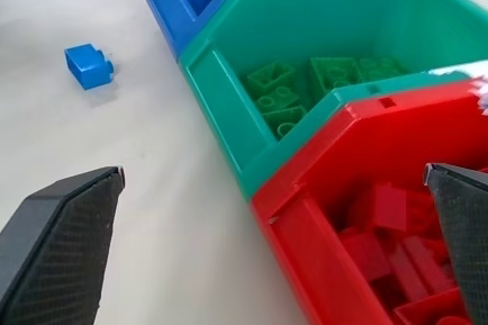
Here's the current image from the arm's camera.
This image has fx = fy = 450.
[INFO] breadth of the small blue block: 2.5 centimetres
